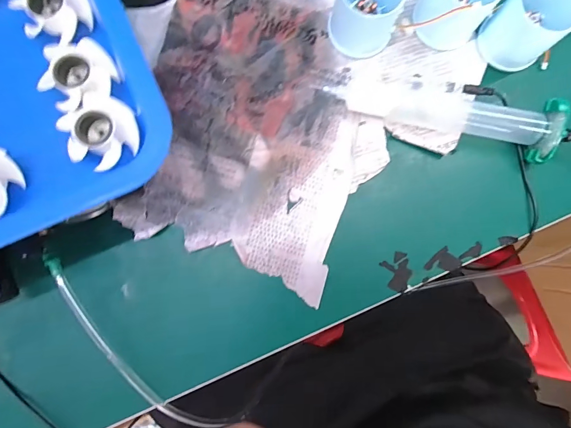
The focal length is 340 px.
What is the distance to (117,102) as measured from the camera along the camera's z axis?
0.217 metres

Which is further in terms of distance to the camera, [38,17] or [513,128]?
[513,128]

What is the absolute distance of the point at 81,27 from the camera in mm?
224

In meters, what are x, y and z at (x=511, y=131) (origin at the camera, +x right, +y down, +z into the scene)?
(0.185, -0.067, 0.283)

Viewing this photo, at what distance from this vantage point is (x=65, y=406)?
27.0 cm

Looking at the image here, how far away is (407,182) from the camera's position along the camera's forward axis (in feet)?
0.952

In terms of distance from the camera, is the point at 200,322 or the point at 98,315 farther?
the point at 200,322

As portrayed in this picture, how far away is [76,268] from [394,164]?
10.57 inches

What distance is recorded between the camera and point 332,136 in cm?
29.2

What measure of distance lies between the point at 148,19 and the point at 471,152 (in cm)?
29.7

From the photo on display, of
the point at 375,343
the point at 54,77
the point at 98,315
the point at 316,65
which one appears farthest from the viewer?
the point at 375,343

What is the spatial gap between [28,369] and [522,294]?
715mm

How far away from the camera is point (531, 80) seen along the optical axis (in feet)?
1.000

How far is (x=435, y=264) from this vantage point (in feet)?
0.934

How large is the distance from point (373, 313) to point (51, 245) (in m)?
0.367

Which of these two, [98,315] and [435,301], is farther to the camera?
[435,301]

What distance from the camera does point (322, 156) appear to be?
28.9cm

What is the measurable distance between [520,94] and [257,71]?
0.231 m

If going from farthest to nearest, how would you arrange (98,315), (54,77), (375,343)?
(375,343), (98,315), (54,77)

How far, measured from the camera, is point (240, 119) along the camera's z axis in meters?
0.286

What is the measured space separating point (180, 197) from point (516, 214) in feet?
0.920

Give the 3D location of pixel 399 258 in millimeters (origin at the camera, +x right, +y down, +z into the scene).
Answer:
(94, 37, 285)

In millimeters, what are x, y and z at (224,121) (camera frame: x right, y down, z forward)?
(-50, -75, 282)
